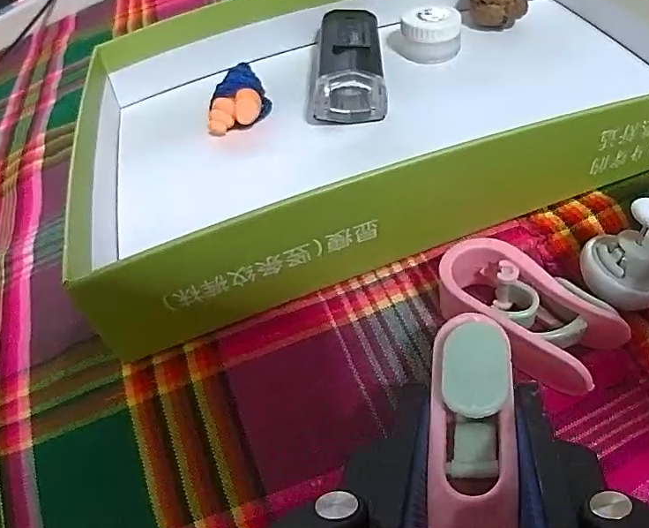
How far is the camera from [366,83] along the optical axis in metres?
0.189

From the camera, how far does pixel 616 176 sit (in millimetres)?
158

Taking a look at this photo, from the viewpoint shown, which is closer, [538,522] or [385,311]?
[538,522]

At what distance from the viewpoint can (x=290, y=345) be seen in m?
0.146

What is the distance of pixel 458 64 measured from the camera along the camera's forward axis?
0.726 feet

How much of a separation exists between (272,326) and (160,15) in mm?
256

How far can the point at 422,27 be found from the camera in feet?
0.695

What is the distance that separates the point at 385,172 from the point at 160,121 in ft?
0.453

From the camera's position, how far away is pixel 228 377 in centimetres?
14.3

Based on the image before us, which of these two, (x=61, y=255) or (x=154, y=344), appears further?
(x=61, y=255)

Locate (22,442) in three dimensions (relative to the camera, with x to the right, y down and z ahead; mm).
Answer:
(-95, 52, 141)

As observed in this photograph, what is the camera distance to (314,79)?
22.7cm

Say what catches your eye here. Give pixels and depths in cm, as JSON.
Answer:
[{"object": "pale green insert", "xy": [470, 459], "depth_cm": 10.1}, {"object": "white jar", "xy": [426, 33], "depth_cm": 21.3}, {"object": "green box", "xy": [382, 228], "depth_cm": 14.2}]

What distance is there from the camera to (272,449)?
0.128 meters

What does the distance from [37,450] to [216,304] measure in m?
0.073

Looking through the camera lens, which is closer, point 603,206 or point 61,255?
point 603,206

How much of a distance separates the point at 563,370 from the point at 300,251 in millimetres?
71

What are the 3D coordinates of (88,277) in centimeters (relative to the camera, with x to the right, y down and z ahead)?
(-5.8, 0.3, 12.3)
